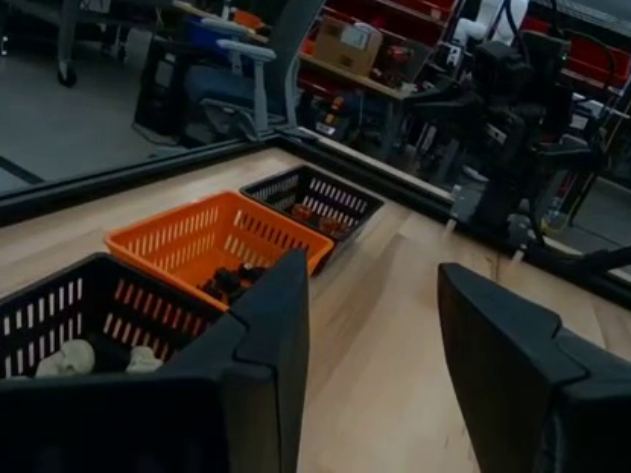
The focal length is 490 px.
the orange basket at (219,231) offset left or right of the fingertips = 13.4 centimeters to the left
gripper advance to level with the orange basket at (219,231) = 31.9 centimeters
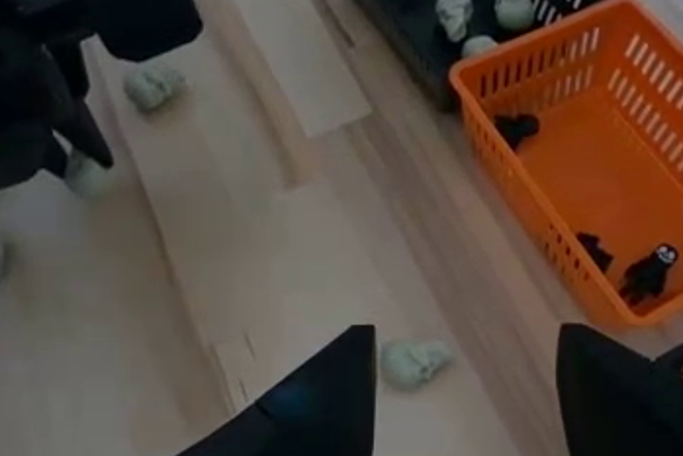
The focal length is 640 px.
the orange basket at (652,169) offset left or right of the fingertips = 12.7 centimeters to the right
gripper advance to level with the orange basket = 24.8 centimeters
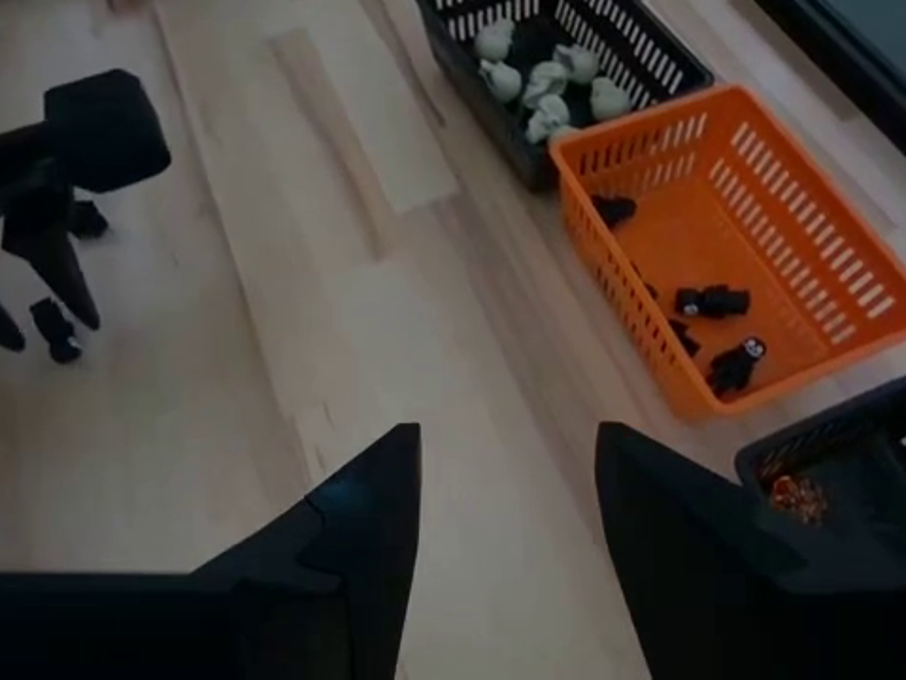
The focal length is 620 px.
the black basket at (650,63) offset left or right of the fingertips = 10.6 centimeters to the right
gripper advance to level with the orange basket at (746,223) = 23.9 centimeters
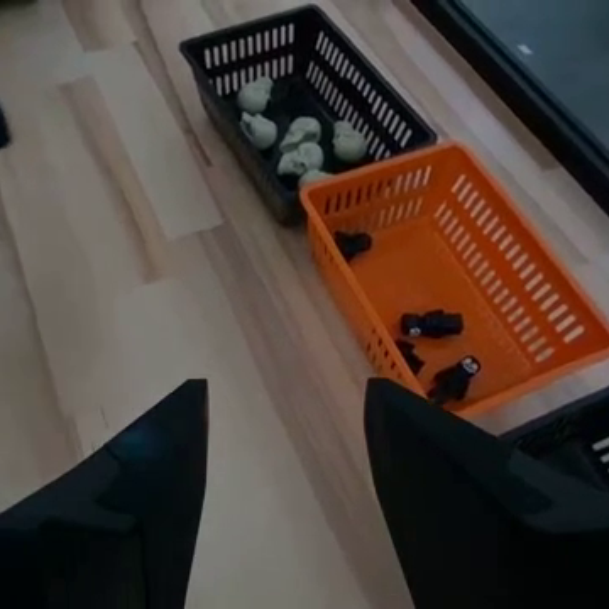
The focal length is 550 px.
the orange basket at (460,259) offset left or right of the fingertips = 13.9 centimeters to the right
gripper advance to level with the black basket at (288,48) = 36.8 centimeters
